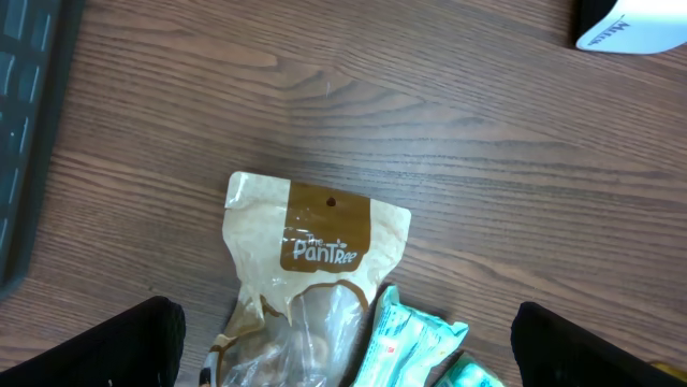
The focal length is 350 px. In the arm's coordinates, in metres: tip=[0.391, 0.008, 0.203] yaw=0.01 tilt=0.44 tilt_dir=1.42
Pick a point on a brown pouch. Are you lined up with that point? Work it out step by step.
Brown pouch: at (317, 242)
Spot straight below the gripper: (326, 236)
Gap right in the picture ≈ -0.007 m
Gap up in the picture ≈ -0.004 m
Picture right, in the arm's axes = (cos(yaw), sin(yaw)) = (cos(0.01), sin(0.01)) = (1.000, 0.010)
Picture up, in the arm's axes = (-sin(yaw), cos(yaw)) = (-0.010, 1.000)
Move = gap right · picture right + gap up · picture up = -0.007 · (1.000, 0.010) + (-0.004) · (-0.010, 1.000) = (-0.007, -0.004) m
New position = tip + move = (0.391, 0.008) + (-0.007, -0.004) = (0.384, 0.004) m
Length of the move = √((-0.007)² + (-0.004)²) = 0.008 m
Lined up (within 0.02 m)? 0.008 < 0.02, so yes
